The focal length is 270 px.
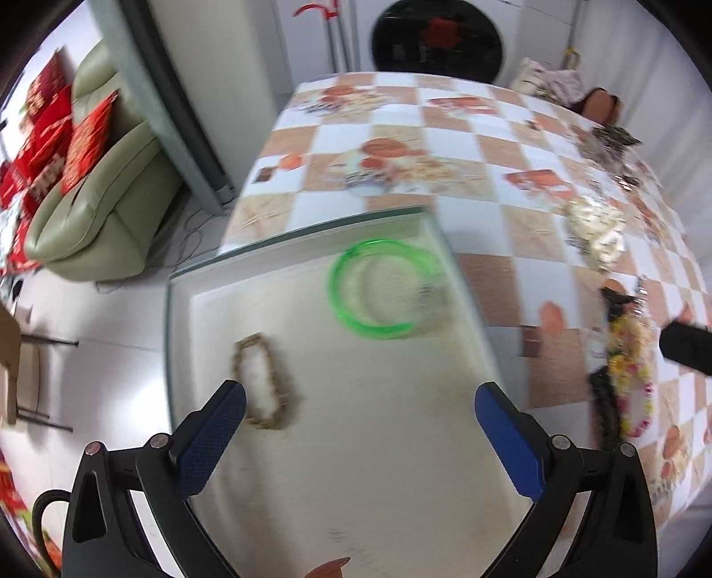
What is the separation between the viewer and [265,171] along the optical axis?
0.268 meters

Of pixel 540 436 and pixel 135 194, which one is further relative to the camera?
pixel 135 194

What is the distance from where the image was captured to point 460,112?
0.989 feet

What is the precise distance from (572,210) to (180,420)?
0.401 metres

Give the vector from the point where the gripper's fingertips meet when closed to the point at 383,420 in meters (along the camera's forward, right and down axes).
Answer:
(0.035, 0.016, 0.041)

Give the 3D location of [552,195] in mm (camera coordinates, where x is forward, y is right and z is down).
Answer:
(241, 222, -125)

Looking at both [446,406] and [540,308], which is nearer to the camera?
[446,406]

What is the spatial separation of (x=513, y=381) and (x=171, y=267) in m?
1.154

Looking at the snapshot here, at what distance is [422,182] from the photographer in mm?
250

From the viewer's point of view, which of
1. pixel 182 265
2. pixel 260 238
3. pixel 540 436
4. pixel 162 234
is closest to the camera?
pixel 540 436

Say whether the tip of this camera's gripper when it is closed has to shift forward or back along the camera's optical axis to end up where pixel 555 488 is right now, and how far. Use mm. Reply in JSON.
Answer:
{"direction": "back", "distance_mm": 86}

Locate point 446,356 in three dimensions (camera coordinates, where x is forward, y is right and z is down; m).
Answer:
(0.181, 0.061, 0.036)

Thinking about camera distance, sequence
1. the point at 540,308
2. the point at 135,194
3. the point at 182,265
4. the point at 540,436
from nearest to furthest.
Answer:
the point at 540,436
the point at 540,308
the point at 135,194
the point at 182,265

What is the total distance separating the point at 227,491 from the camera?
14.7cm

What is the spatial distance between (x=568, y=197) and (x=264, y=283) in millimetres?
347

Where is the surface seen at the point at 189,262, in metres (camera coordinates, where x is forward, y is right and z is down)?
(0.912, -0.659, -0.160)

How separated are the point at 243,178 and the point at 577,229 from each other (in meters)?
1.093

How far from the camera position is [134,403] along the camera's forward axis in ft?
2.336

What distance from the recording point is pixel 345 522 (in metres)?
0.138

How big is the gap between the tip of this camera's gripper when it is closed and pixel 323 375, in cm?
5.5

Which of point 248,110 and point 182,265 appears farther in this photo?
point 182,265

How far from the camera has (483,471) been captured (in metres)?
0.148

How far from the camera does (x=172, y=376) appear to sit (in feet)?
0.516

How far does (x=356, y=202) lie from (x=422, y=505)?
252 millimetres

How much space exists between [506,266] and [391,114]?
0.253 m

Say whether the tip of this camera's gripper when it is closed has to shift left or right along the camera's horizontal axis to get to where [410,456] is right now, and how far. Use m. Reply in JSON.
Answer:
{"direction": "right", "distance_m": 0.033}

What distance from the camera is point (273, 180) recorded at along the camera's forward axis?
0.261 metres
